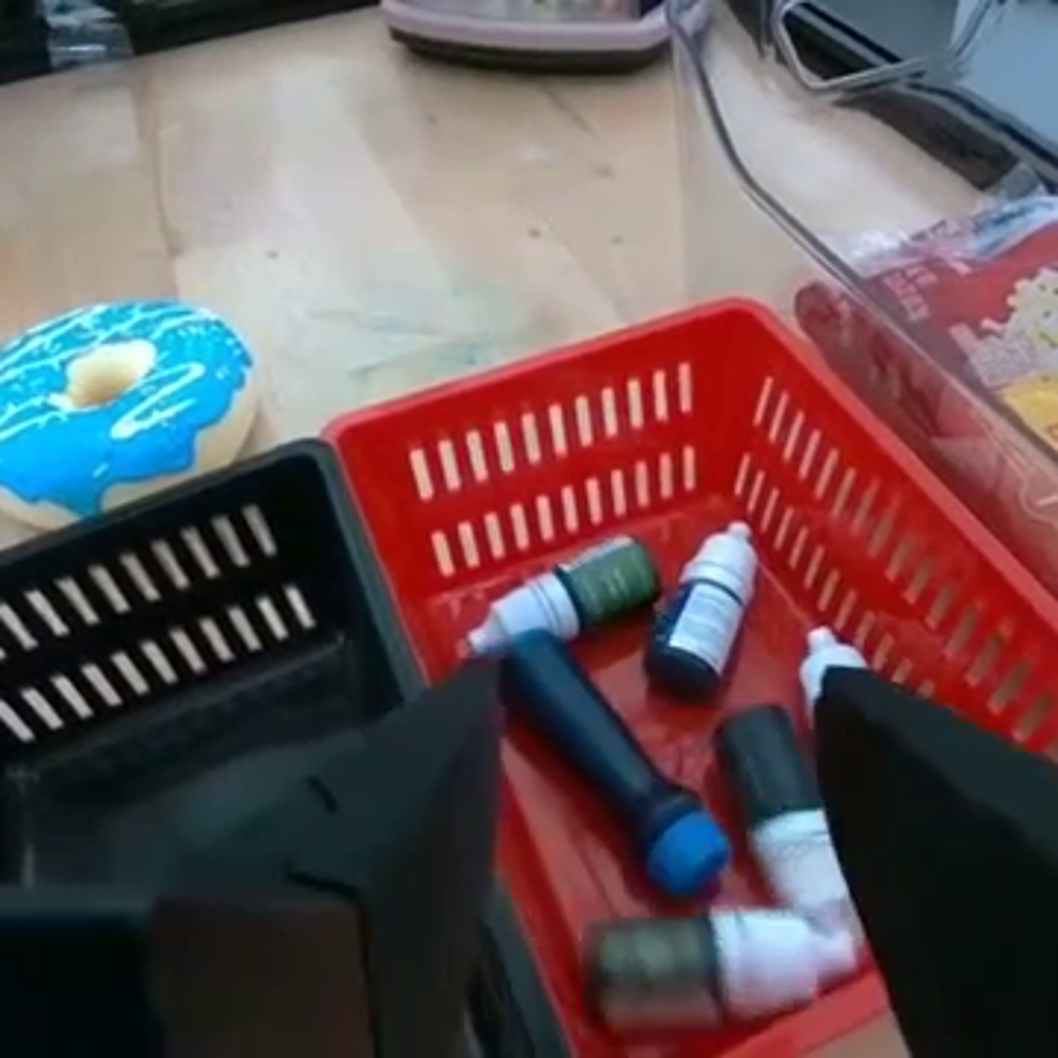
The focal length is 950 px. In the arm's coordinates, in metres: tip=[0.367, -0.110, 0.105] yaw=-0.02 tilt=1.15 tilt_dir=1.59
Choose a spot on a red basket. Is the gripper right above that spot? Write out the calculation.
Red basket: pixel (680, 427)
Where the gripper would land: (656, 979)
Gap right in the image: about 0.015 m
Gap up in the image: about 0.132 m
Image right, in the arm's axes = (cos(yaw), sin(yaw)) = (cos(-0.02), sin(-0.02)) = (1.000, -0.020)
Image up, in the arm's axes = (-sin(yaw), cos(yaw)) = (0.020, 1.000)
Move = gap right * image right + gap up * image up = 0.015 * (1.000, -0.020) + 0.132 * (0.020, 1.000) = (0.018, 0.132) m
New position = tip + move = (0.367, -0.110) + (0.018, 0.132) = (0.385, 0.022) m
Length of the move = sqrt(0.018^2 + 0.132^2) = 0.133 m
Lined up (within 0.02 m)? 0.133 >= 0.02, so no
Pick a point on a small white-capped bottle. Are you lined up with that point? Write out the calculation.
Small white-capped bottle: pixel (718, 968)
Where the gripper would land: (656, 979)
Gap right in the image: about 0.012 m
Gap up in the image: about 0.002 m
Image right, in the arm's axes = (cos(yaw), sin(yaw)) = (cos(-0.02), sin(-0.02)) = (1.000, -0.020)
Image up, in the arm's axes = (-sin(yaw), cos(yaw)) = (0.020, 1.000)
Move = gap right * image right + gap up * image up = 0.012 * (1.000, -0.020) + 0.002 * (0.020, 1.000) = (0.012, 0.002) m
New position = tip + move = (0.367, -0.110) + (0.012, 0.002) = (0.379, -0.108) m
Length of the move = sqrt(0.012^2 + 0.002^2) = 0.012 m
Lined up (within 0.02 m)? 0.012 < 0.02, so yes
